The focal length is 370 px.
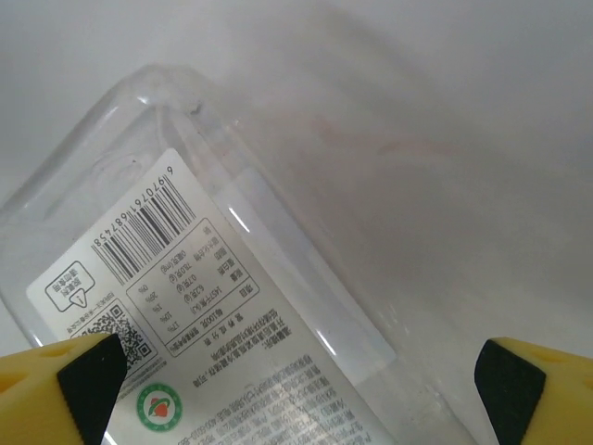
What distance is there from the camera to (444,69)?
0.115m

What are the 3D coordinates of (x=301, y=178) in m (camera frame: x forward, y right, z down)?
(0.130, 0.002, -0.016)

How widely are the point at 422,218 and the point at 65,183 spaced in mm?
147

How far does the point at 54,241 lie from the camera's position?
161 millimetres

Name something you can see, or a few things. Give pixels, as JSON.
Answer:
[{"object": "bottle", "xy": [214, 307]}]

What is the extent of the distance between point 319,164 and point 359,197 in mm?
18

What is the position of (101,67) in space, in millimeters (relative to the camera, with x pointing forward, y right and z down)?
(147, -79, -63)

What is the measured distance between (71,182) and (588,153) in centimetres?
19.0

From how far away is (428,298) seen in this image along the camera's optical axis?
12.2 cm

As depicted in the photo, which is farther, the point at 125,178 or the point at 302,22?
the point at 125,178

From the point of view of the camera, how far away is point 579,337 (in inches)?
4.39

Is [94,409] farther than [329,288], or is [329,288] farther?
[329,288]

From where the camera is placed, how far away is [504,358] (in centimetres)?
8.3

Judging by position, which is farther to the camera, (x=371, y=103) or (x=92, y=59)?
(x=92, y=59)

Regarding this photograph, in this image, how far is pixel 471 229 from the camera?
0.117 meters

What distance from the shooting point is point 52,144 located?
0.156 metres

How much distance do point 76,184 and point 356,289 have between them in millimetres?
125

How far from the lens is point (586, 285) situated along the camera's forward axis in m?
0.110
